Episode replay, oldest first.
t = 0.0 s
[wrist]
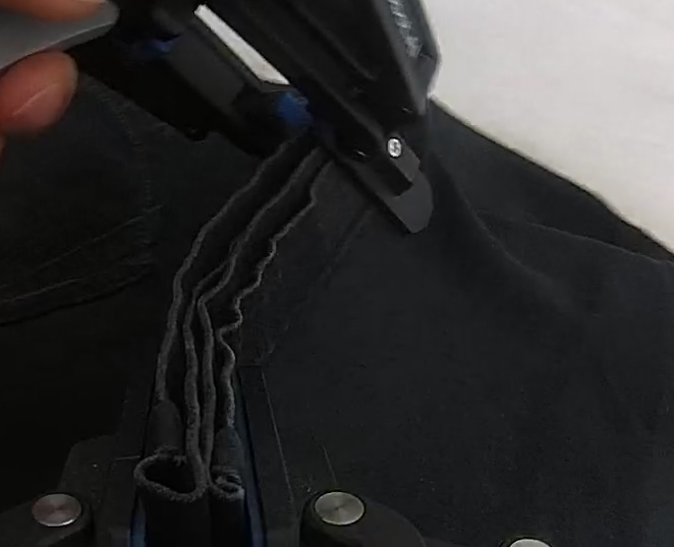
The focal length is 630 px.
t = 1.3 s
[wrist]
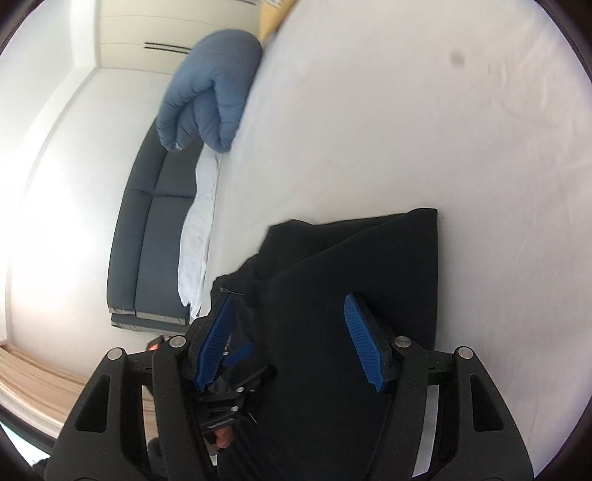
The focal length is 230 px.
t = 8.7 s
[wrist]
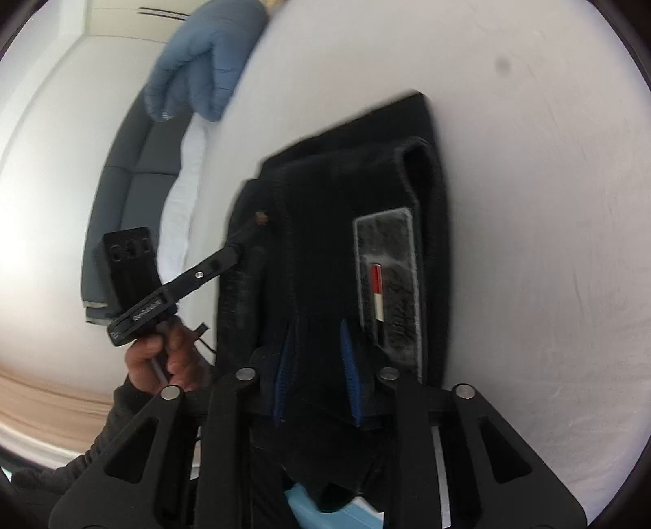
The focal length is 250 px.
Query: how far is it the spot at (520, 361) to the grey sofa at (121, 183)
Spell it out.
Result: one hundred ninety-two centimetres
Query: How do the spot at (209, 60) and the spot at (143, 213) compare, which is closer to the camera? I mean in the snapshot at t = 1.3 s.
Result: the spot at (209, 60)
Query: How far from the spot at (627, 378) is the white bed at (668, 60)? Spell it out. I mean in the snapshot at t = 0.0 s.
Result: thirty-eight centimetres
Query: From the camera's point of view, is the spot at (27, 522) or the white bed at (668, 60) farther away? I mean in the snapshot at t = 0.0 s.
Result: the white bed at (668, 60)
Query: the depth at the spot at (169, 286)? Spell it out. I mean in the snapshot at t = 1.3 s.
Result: one hundred forty-three centimetres
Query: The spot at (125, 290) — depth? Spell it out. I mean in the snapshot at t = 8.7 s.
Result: twenty centimetres
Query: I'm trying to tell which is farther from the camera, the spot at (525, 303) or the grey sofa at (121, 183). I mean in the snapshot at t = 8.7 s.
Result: the grey sofa at (121, 183)
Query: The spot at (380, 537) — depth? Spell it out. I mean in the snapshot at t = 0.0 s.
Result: eight centimetres
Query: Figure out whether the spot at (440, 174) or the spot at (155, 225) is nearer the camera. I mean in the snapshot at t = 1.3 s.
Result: the spot at (440, 174)
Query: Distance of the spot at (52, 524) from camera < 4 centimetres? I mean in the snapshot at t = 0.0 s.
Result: nope
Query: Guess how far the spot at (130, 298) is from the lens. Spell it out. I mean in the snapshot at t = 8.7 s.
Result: twenty centimetres
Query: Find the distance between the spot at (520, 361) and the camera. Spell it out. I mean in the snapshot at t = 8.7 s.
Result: eight centimetres
